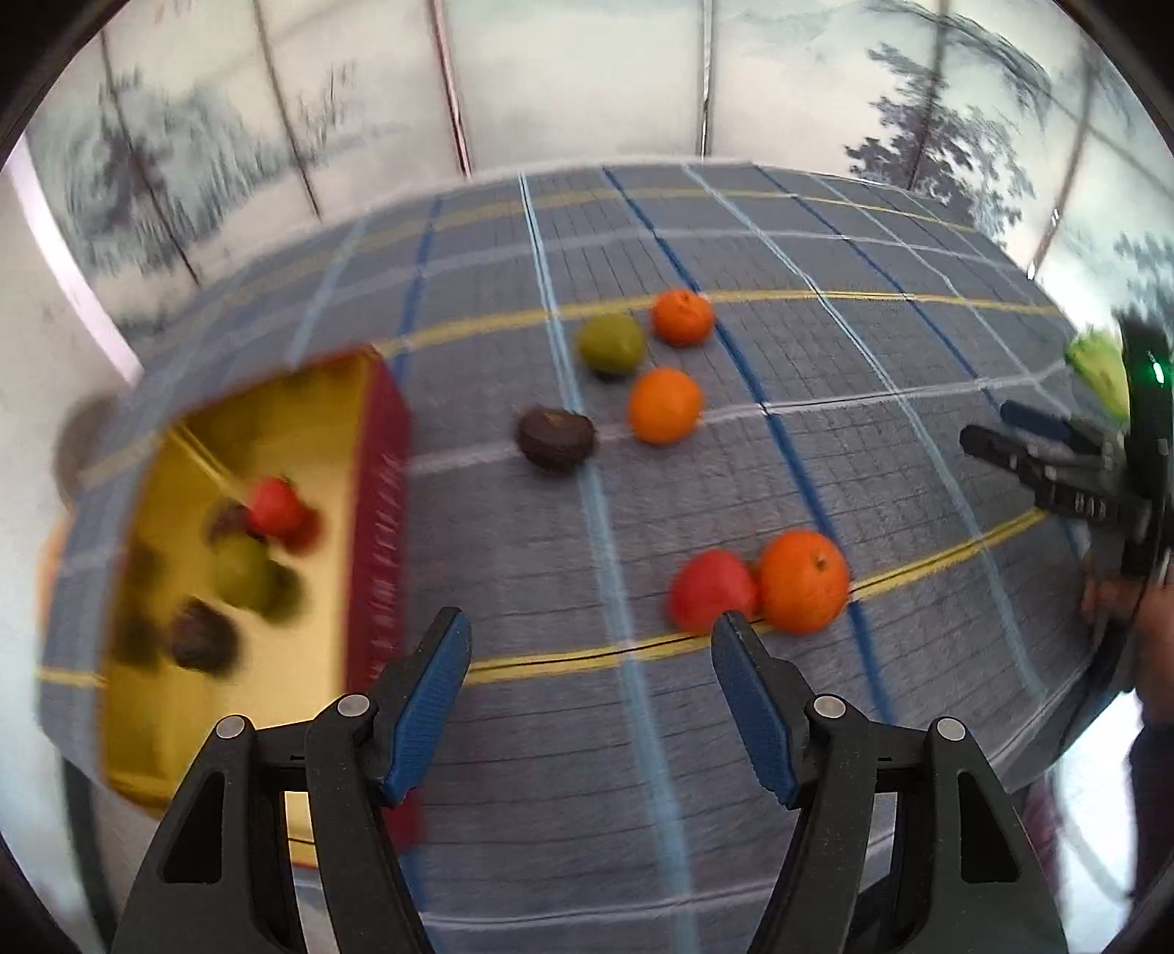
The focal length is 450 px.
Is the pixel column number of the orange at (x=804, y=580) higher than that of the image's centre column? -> yes
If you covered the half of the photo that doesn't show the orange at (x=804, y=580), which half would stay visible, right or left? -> right
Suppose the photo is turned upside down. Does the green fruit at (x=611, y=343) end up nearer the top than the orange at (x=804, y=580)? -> no
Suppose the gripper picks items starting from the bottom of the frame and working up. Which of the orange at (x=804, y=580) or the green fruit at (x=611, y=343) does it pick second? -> the green fruit
